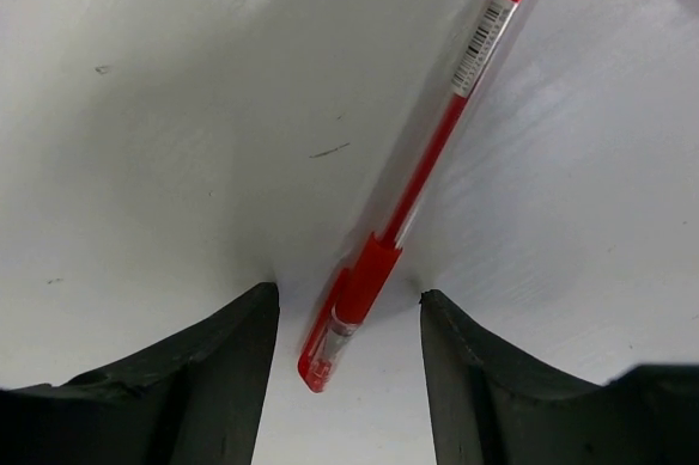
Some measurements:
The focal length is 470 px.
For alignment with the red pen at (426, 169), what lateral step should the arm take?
right: 2cm
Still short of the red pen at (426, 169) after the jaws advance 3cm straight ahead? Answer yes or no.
no
